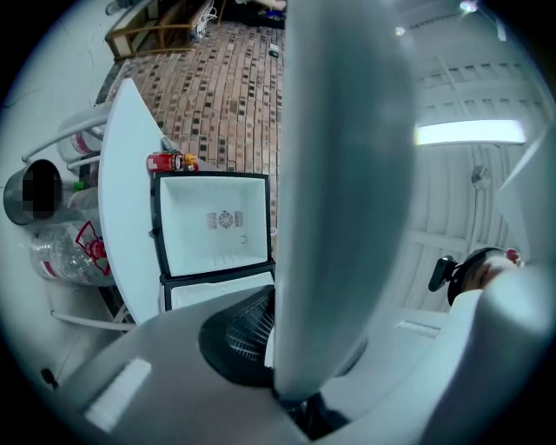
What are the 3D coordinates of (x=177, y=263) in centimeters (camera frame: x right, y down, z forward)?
(-41.3, 17.5, 45.2)

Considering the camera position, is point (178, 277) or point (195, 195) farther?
point (195, 195)

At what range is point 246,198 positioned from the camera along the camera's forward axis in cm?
70.8

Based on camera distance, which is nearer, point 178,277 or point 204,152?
point 178,277

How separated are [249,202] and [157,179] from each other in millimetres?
427

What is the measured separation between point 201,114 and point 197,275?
3.145 feet

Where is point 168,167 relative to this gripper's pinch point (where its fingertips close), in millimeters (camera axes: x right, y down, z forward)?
(-392, -246, 256)

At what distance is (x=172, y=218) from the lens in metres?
0.50

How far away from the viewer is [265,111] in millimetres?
834

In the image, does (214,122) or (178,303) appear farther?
(214,122)

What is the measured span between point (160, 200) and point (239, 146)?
2.061ft

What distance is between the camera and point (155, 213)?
1.226ft

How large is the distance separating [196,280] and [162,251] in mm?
170

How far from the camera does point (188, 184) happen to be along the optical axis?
492 mm

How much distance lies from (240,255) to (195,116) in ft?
3.02

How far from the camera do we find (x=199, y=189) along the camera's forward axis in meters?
0.60

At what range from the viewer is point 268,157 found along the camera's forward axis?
90.6 centimetres

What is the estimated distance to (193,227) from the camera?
0.62 meters

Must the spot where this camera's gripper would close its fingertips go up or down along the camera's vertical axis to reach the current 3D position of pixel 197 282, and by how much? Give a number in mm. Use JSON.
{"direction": "down", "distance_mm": 173}

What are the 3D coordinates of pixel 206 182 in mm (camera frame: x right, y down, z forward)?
(-311, -170, 521)

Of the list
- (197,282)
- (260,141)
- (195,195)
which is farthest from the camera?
(260,141)

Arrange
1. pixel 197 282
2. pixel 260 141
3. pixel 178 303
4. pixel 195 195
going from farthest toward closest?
pixel 260 141, pixel 195 195, pixel 197 282, pixel 178 303

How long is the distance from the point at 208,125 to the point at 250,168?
1.334ft

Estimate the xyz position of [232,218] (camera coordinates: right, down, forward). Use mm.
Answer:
(-250, -17, 705)

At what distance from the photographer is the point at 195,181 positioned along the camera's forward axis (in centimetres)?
46.6

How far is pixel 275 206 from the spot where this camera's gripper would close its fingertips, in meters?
0.90
